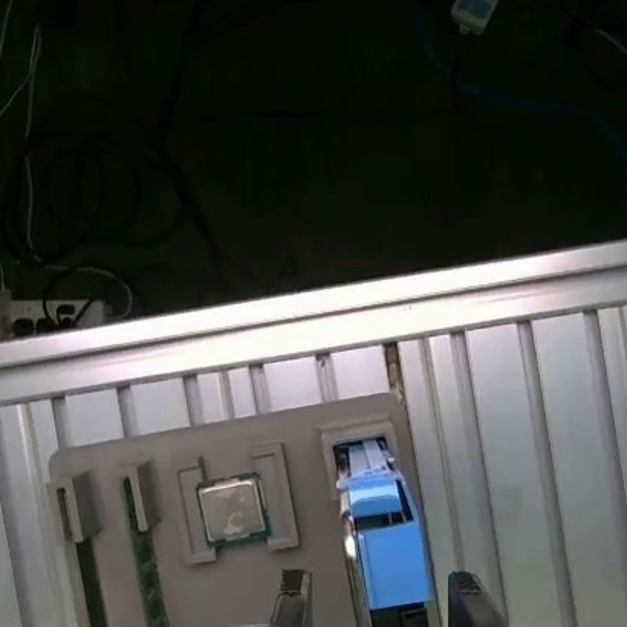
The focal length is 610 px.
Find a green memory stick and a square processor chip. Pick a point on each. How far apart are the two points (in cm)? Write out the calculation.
Green memory stick: at (147, 560), depth ≈ 34.0 cm
Square processor chip: at (233, 511), depth ≈ 33.8 cm
Difference across the image ≈ 5.7 cm
Depth difference = 34.0 − 33.8 = 0.2 cm
Straight-line distance = √(difference across the image² + depth difference²) = √(5.7² + 0.2²) = 5.7 cm
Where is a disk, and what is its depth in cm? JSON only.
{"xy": [384, 557], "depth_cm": 19.8}
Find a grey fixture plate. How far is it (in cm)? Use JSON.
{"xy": [309, 430], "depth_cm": 35.1}
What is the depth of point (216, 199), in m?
1.191
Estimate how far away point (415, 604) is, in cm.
20.3
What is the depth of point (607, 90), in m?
1.195
